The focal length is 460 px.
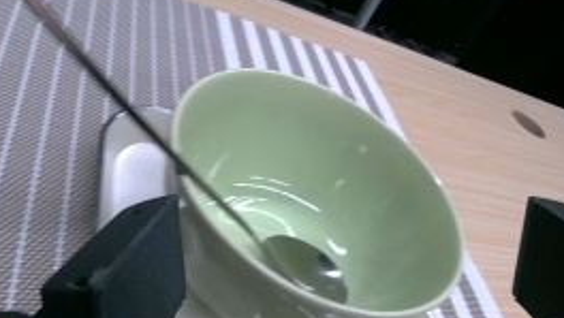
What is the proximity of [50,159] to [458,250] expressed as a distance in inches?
7.03

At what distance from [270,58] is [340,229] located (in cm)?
18.6

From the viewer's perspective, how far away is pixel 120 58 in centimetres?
28.7

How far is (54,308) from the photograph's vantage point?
6.3 cm

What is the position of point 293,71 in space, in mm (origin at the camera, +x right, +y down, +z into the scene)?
(10, -69, 372)

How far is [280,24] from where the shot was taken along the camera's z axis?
1.407ft

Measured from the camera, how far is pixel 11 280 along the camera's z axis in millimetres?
165

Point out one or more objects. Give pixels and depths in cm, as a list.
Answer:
- spoon (178, 161): 14.0 cm
- striped placemat (18, 118): 22.0 cm
- pale green bowl (317, 201): 23.3 cm

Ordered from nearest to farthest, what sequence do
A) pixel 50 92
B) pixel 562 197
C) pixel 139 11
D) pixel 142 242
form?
pixel 142 242 < pixel 50 92 < pixel 139 11 < pixel 562 197

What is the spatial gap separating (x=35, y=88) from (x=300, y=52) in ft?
0.730

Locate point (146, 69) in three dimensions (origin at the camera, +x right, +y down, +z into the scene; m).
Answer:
(-0.082, -0.054, 0.290)

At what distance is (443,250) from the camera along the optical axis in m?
0.181

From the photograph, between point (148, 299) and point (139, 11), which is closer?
point (148, 299)

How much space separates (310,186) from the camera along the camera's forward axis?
0.231 m

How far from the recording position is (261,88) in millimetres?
203

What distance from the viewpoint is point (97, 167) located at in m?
0.219

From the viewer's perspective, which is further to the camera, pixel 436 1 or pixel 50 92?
pixel 436 1

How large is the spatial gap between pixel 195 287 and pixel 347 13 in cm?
252.8
